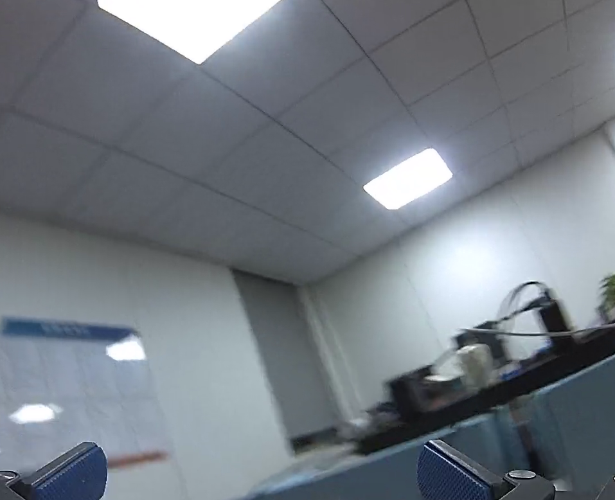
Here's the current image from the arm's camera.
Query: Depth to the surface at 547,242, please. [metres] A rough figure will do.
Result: 3.7 m
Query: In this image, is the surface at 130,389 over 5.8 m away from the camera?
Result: No
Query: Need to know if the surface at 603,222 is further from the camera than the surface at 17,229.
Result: Yes
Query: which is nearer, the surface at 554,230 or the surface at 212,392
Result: The surface at 212,392
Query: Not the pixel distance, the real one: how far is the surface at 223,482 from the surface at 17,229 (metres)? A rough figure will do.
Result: 1.9 m
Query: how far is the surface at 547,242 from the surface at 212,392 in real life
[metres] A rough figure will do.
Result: 2.9 m
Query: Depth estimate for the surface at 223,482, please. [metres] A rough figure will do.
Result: 2.6 m
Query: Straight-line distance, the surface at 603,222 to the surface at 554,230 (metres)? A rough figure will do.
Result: 0.4 m
